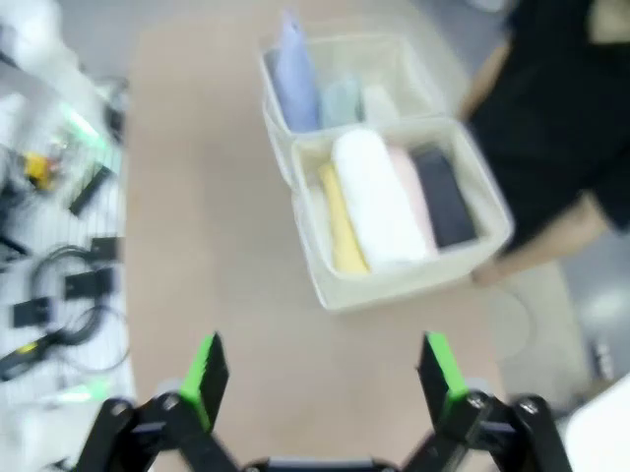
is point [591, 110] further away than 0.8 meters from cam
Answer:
no
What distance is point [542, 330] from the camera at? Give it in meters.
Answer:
1.455
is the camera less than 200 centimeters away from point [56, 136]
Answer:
yes
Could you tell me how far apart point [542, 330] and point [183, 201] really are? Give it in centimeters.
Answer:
165.7
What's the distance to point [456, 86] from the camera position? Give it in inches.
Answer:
76.7
